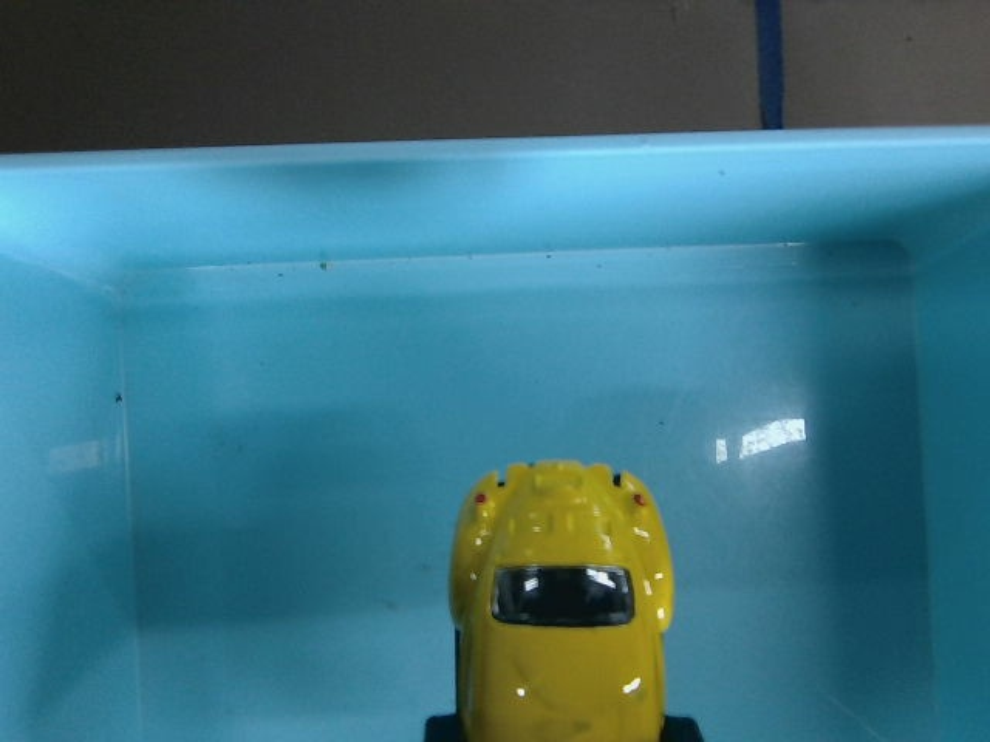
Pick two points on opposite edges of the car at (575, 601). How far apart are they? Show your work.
Physical span ≈ 4.3 cm
Edge pixels: (450, 601), (673, 601)
Span in the image = 673 - 450 = 223 px
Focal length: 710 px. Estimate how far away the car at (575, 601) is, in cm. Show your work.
Distance = focal length × physical span / span in the image = 710 × 4.3 / 223 = 13.7 cm
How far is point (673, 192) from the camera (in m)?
0.204
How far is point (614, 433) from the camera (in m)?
0.271
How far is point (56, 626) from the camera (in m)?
0.221
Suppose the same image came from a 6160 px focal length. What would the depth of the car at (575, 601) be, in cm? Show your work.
Distance = focal length × physical span / span in the image = 6160 × 4.3 / 223 = 118.8 cm
